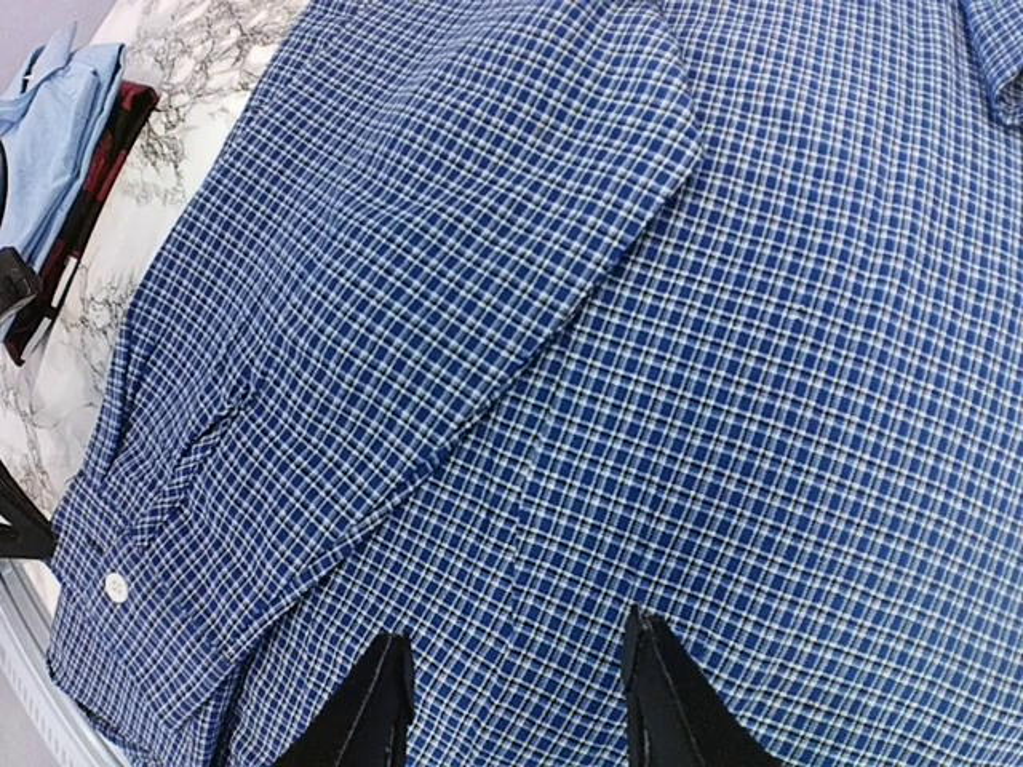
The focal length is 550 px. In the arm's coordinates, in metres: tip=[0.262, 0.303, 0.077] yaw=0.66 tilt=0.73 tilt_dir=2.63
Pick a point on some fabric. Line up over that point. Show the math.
Fabric: pixel (549, 315)
Where the gripper would land: (575, 595)
Gap right in the image ≈ -0.004 m
Gap up in the image ≈ 0.084 m
Image right, in the arm's axes = (cos(yaw), sin(yaw)) = (cos(0.66), sin(0.66)) = (0.790, 0.613)
Image up, in the arm's axes = (-sin(yaw), cos(yaw)) = (-0.613, 0.790)
Move = gap right × image right + gap up × image up = -0.004 × (0.790, 0.613) + 0.084 × (-0.613, 0.790) = (-0.055, 0.064) m
Target = tip + move = (0.262, 0.303) + (-0.055, 0.064) = (0.207, 0.367) m
Distance to move = √((-0.055)² + 0.064²) = 0.084 m
Lined up before the move (within 0.02 m)? 0.084 ≥ 0.02, so no
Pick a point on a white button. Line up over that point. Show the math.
White button: pixel (115, 584)
Where the gripper would land: (575, 595)
Gap right in the image ≈ -0.187 m
Gap up in the image ≈ -0.014 m
Image right, in the arm's axes = (cos(yaw), sin(yaw)) = (cos(0.66), sin(0.66)) = (0.790, 0.613)
Image up, in the arm's axes = (-sin(yaw), cos(yaw)) = (-0.613, 0.790)
Move = gap right × image right + gap up × image up = -0.187 × (0.790, 0.613) + (-0.014) × (-0.613, 0.790) = (-0.139, -0.126) m
Target = tip + move = (0.262, 0.303) + (-0.139, -0.126) = (0.123, 0.177) m
Distance to move = √((-0.139)² + (-0.126)²) = 0.188 m
Lined up before the move (within 0.02 m)? 0.188 ≥ 0.02, so no
